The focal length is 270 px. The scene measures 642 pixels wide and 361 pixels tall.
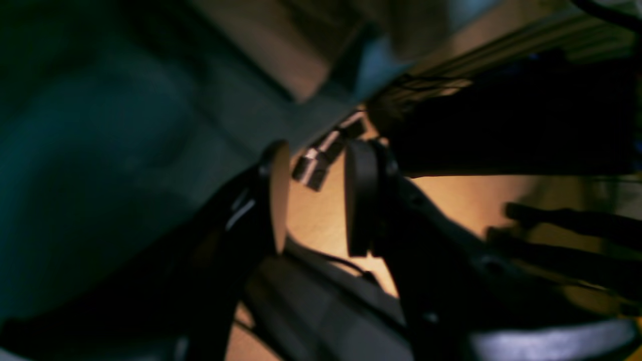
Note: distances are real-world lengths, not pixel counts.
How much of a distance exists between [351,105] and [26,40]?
196mm

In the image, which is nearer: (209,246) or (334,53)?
(209,246)

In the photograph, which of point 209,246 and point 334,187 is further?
point 334,187

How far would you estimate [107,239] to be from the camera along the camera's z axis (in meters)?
0.152

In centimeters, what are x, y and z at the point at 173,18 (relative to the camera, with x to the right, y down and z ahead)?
(-9.2, -10.0, 16.3)

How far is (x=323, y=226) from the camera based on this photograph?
1.089 metres

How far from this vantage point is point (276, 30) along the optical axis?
18.1 cm

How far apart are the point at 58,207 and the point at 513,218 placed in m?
1.920

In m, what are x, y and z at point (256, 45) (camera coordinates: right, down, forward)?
(-0.046, -0.090, 0.178)

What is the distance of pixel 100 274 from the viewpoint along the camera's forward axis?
0.151 m

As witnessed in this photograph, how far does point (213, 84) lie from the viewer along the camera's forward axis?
175 millimetres

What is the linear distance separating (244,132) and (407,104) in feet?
3.251

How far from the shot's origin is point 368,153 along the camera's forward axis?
0.096m

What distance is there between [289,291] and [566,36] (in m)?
0.750

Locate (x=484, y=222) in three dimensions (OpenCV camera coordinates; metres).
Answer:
(0.889, 0.222, 1.529)

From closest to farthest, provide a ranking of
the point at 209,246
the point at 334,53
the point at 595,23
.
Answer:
the point at 209,246 < the point at 334,53 < the point at 595,23

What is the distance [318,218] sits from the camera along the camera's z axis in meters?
1.074

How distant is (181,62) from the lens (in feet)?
0.545

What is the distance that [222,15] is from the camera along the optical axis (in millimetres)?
165

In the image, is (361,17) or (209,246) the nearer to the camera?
(209,246)

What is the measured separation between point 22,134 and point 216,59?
0.108 metres

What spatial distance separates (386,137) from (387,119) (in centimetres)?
7.7

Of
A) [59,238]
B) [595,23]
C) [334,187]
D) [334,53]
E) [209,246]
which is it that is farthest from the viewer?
[334,187]
